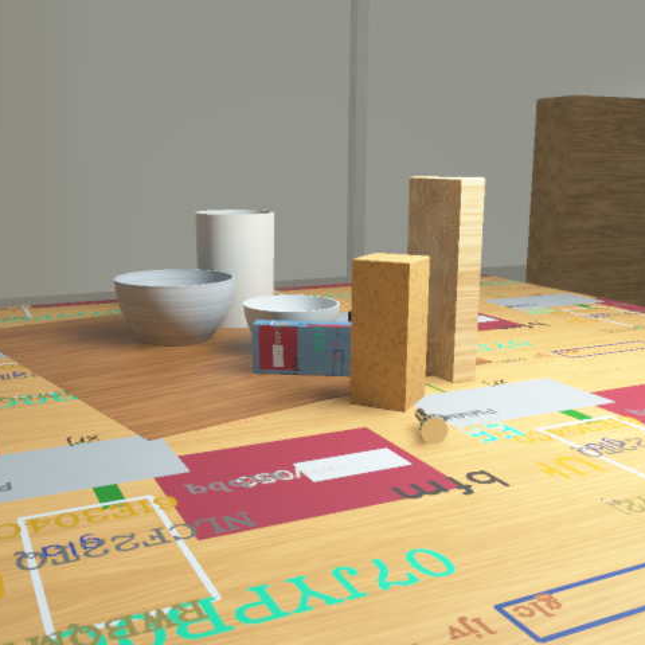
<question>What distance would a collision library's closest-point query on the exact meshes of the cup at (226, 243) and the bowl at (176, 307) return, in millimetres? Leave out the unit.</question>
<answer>10</answer>
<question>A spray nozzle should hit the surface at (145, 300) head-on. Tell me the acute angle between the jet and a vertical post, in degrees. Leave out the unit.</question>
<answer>82</answer>
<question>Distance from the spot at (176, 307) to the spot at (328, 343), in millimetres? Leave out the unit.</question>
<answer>173</answer>
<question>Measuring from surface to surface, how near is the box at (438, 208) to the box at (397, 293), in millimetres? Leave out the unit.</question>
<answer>49</answer>
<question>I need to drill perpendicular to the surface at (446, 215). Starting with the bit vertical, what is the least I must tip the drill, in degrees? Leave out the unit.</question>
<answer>90</answer>
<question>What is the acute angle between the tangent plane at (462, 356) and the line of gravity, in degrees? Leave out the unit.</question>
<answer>0</answer>
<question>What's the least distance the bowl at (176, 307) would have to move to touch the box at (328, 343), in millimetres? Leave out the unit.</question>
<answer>91</answer>
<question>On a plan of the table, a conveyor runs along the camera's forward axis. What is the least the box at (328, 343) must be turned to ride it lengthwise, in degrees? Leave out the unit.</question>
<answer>86</answer>
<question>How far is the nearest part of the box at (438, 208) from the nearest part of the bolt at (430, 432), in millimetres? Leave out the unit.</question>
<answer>117</answer>
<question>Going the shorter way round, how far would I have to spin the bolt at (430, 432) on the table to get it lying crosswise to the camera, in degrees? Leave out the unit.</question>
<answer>82</answer>
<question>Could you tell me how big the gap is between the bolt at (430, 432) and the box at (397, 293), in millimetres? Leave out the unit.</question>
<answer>30</answer>
